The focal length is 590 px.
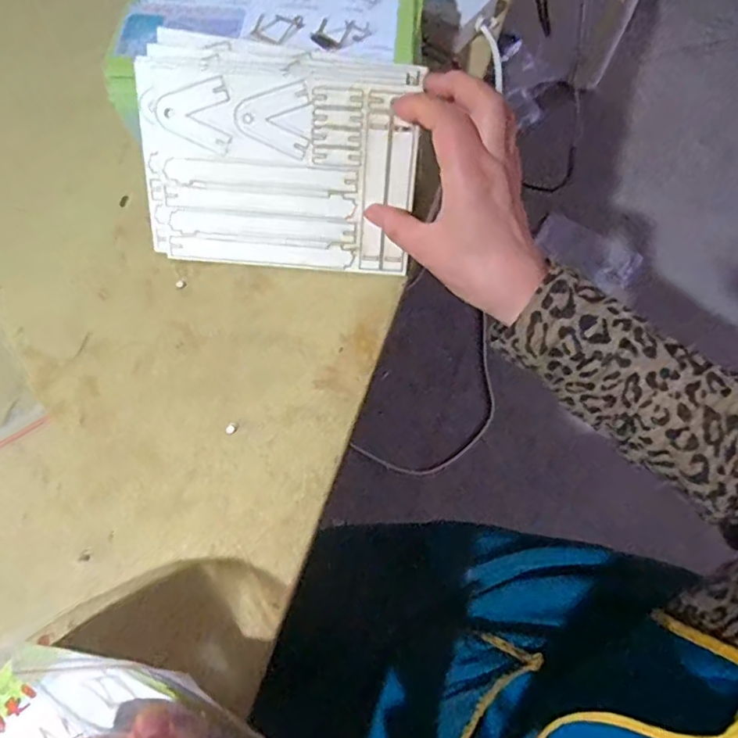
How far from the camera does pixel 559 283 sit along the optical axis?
372mm

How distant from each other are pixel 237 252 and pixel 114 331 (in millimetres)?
104

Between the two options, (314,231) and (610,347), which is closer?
(610,347)

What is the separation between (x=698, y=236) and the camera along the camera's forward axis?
1.321 m

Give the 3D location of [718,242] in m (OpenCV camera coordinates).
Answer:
(0.780, -0.282, 1.313)

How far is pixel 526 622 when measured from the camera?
459 millimetres

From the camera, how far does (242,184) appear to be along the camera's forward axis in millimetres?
418

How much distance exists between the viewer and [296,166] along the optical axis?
41.1cm

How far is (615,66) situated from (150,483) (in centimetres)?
151.2

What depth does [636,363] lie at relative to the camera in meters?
0.371

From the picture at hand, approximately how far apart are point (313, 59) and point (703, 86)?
154.2cm

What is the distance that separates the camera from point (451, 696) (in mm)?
411

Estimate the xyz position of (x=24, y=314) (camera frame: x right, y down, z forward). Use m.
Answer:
(-0.247, -0.039, 0.421)

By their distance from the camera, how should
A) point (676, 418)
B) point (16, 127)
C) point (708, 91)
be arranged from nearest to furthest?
1. point (676, 418)
2. point (16, 127)
3. point (708, 91)

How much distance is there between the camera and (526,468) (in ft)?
3.660

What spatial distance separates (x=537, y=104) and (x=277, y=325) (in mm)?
1243

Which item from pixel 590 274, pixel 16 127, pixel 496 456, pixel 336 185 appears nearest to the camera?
pixel 336 185

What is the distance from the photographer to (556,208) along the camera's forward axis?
4.285 feet

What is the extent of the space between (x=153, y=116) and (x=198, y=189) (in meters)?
0.054

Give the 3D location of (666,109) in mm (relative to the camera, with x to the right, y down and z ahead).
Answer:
(740, -645, 1461)

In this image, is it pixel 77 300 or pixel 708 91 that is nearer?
pixel 77 300

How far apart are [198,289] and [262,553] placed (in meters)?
0.198

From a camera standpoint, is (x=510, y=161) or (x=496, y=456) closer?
(x=510, y=161)
